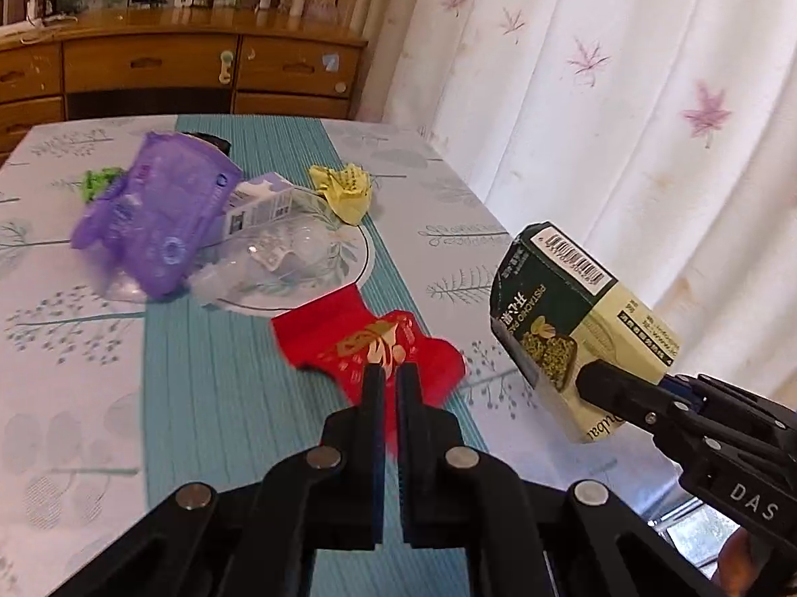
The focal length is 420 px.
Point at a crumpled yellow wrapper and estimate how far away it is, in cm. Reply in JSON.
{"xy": [346, 191], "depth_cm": 42.2}
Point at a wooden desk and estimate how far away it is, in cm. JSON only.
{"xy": [168, 66], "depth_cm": 87.4}
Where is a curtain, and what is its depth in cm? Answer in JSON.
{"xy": [652, 86], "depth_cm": 35.3}
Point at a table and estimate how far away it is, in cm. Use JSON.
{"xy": [46, 423], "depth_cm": 19.2}
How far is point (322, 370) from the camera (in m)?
0.28
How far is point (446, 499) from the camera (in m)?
0.07
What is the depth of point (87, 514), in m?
0.16
